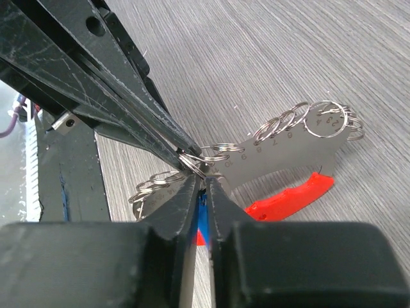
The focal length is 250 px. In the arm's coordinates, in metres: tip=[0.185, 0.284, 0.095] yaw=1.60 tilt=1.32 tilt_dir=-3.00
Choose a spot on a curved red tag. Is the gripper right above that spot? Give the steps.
Curved red tag: pixel (288, 199)
Spot straight below the gripper: (201, 184)
Gap right in the image ≈ 0.044 m
Gap up in the image ≈ -0.001 m
Image right, in the arm's axes = (cos(yaw), sin(yaw)) = (cos(1.60), sin(1.60)) = (-0.029, 1.000)
Image up, in the arm's axes = (-sin(yaw), cos(yaw)) = (-1.000, -0.029)
Move = gap right × image right + gap up × image up = 0.044 × (-0.029, 1.000) + (-0.001) × (-1.000, -0.029) = (0.000, 0.044) m
New position = tip + move = (0.185, 0.284) + (0.000, 0.044) = (0.185, 0.328) m
Length of the move = √(0.000² + 0.044²) = 0.044 m
Lined up (within 0.02 m)? 0.044 ≥ 0.02, so no
